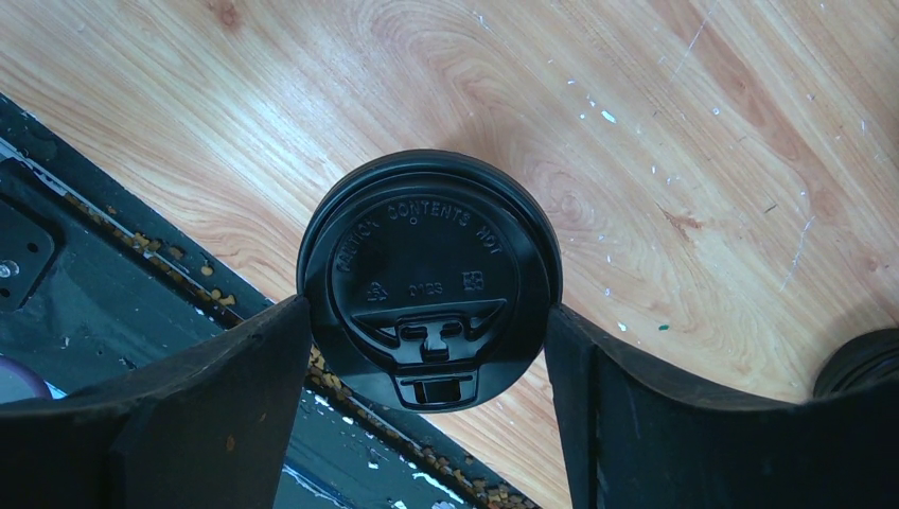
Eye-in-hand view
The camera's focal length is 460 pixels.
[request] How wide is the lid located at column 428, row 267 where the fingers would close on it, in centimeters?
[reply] 8.1 centimeters
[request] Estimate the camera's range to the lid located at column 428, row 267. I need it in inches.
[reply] 5.3 inches
